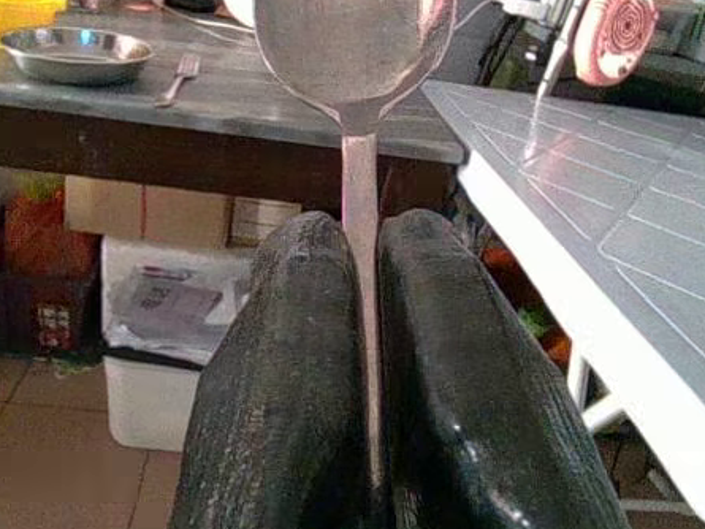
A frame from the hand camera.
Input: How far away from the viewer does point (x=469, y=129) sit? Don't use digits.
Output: Seven hundred twenty millimetres
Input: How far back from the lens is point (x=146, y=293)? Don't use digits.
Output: One thousand one hundred four millimetres
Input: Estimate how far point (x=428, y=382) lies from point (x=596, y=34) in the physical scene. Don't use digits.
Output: Nine hundred seventeen millimetres
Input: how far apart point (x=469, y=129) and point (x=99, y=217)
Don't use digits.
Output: Seven hundred thirty-six millimetres
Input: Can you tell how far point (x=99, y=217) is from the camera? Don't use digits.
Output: One thousand one hundred forty-five millimetres
